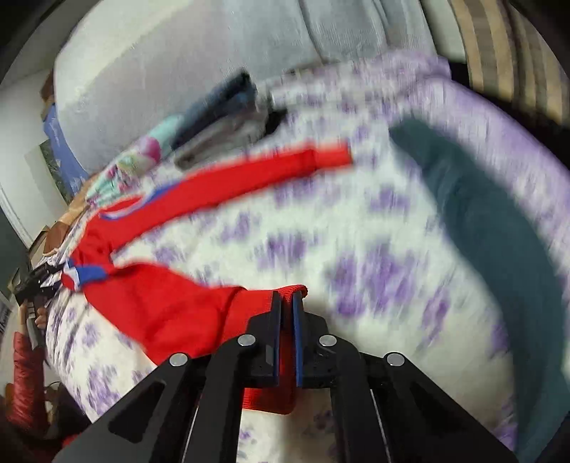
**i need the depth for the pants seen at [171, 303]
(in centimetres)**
16.9

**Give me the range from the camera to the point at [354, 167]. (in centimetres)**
25.7

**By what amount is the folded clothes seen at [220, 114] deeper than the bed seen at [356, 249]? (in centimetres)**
24.9

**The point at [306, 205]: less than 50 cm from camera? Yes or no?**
Yes.

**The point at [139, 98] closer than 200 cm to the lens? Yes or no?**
Yes.

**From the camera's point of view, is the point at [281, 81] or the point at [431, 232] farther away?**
point at [281, 81]

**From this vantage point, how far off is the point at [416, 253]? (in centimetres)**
14.5

